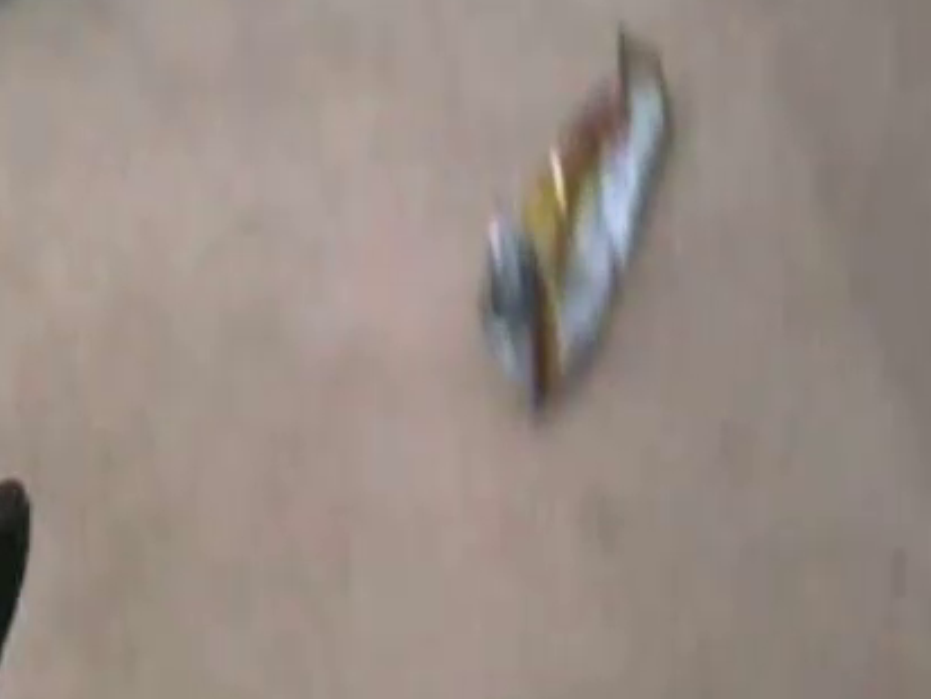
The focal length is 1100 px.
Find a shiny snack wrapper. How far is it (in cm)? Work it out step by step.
Location: (562, 251)
Edges: (527, 198), (637, 243)
Size in pixels = √((637 − 527)² + (243 − 198)²) = 119 px
True size ≈ 6.3 cm
Depth = focal length × true size / size in pixels = 1100 × 6.3 / 119 = 58.2 cm
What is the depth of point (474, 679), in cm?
45.4
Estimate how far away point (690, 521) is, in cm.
47.8
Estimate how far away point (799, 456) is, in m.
0.48
